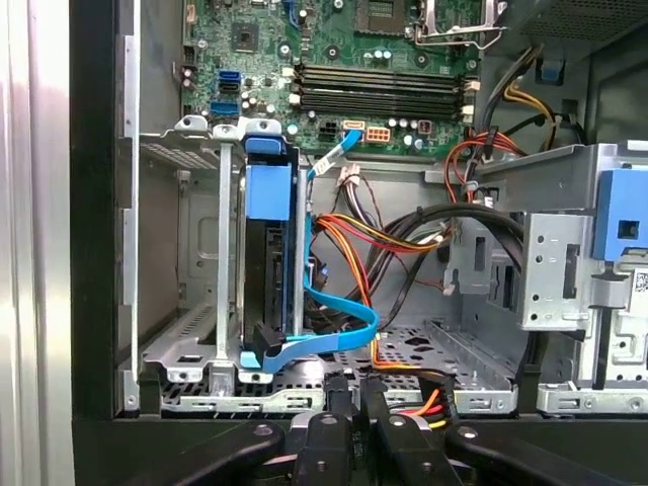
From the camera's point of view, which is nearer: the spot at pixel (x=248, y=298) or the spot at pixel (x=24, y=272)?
The spot at pixel (x=248, y=298)
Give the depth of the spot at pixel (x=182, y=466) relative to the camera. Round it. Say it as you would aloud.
Nine centimetres
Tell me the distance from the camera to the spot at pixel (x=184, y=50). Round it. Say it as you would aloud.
Thirty-two centimetres
